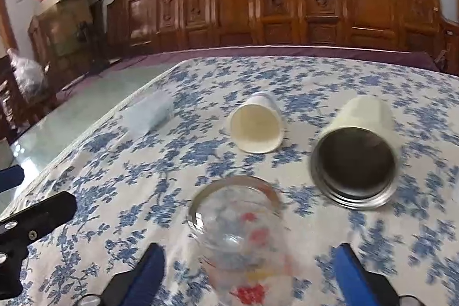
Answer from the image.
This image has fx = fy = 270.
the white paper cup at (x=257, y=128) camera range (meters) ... 0.347
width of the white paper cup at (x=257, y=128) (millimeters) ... 73
